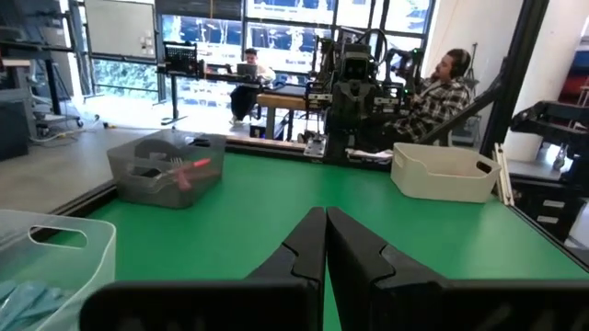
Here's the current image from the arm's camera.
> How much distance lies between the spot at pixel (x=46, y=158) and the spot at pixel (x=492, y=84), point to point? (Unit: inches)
136.2 inches
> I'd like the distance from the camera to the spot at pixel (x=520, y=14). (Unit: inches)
24.3 inches
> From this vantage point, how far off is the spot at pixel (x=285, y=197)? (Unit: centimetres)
55.8 centimetres
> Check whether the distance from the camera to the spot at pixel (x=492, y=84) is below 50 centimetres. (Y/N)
N
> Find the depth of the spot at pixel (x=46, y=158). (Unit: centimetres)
273.6 centimetres
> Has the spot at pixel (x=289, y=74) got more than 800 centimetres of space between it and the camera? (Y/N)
N
